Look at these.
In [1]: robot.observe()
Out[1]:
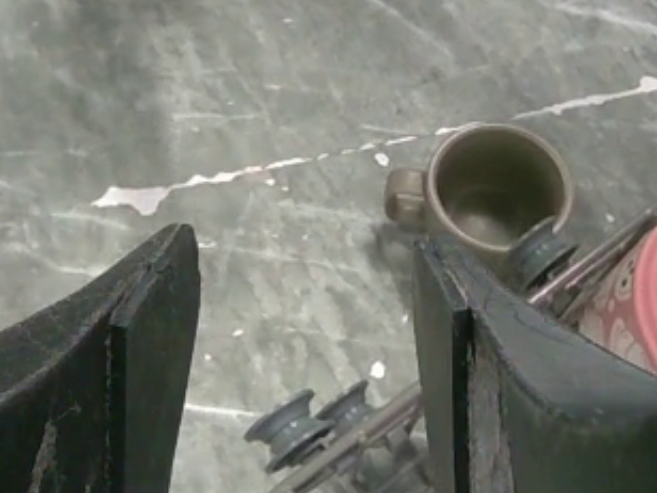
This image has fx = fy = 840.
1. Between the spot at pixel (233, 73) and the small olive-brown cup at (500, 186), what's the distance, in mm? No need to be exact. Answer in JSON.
{"result_mm": 161}
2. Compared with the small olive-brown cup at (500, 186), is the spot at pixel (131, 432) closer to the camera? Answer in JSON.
{"result": true}
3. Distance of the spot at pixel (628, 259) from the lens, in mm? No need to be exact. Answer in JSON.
{"result_mm": 304}
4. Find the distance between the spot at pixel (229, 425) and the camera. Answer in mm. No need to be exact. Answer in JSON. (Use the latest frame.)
{"result_mm": 392}
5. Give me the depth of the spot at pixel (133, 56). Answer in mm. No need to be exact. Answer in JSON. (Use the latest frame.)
{"result_mm": 468}
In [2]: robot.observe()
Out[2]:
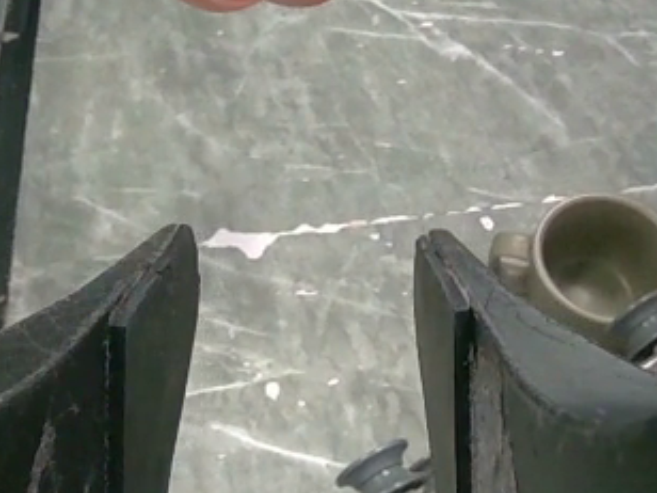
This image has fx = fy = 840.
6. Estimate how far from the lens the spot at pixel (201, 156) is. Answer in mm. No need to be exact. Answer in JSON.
{"result_mm": 477}
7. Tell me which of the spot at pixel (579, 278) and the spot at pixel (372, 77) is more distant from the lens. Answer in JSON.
{"result": "spot at pixel (372, 77)"}
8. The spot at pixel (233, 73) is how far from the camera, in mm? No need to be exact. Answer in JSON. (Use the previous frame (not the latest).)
{"result_mm": 464}
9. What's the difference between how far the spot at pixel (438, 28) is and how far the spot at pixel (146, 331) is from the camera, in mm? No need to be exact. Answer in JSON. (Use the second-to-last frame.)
{"result_mm": 365}
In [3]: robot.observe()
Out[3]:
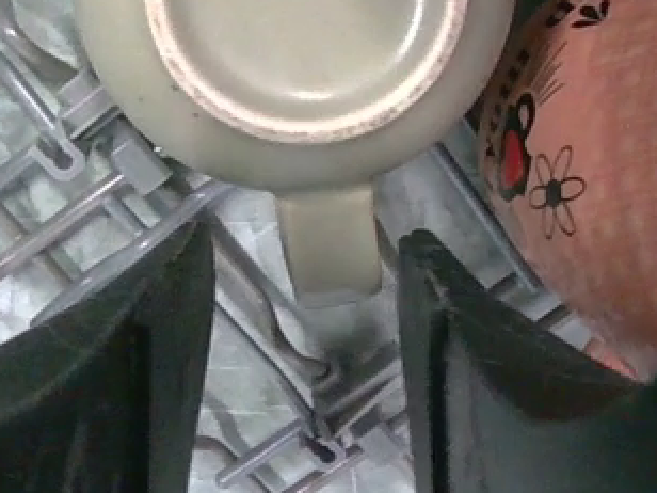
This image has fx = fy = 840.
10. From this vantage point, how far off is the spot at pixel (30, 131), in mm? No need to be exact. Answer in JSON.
{"result_mm": 170}
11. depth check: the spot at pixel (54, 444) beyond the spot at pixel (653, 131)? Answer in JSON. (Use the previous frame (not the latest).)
{"result": false}
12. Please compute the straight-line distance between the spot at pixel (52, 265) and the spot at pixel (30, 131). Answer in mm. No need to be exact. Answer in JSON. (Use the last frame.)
{"result_mm": 30}
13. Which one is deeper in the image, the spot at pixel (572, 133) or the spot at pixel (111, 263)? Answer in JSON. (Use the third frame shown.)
{"result": "spot at pixel (111, 263)"}
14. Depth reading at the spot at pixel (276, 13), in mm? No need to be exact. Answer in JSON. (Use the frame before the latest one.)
{"result_mm": 526}
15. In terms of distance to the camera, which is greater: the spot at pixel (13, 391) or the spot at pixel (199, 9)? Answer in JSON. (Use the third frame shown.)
{"result": "spot at pixel (199, 9)"}
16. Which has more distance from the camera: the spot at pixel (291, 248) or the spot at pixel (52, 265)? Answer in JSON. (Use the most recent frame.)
{"result": "spot at pixel (52, 265)"}
